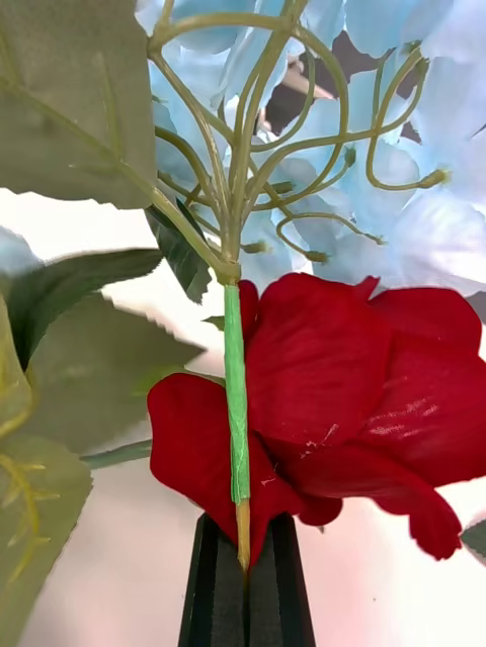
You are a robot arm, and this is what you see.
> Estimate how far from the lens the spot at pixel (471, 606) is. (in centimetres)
around 16.8cm
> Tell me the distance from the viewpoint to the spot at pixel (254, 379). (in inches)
around 3.6in
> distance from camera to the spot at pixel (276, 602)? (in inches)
around 2.9in
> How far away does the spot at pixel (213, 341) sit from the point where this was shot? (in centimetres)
around 22.0cm
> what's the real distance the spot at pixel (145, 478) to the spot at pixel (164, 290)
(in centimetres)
around 10.5cm
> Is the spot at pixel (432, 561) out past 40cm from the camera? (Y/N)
N
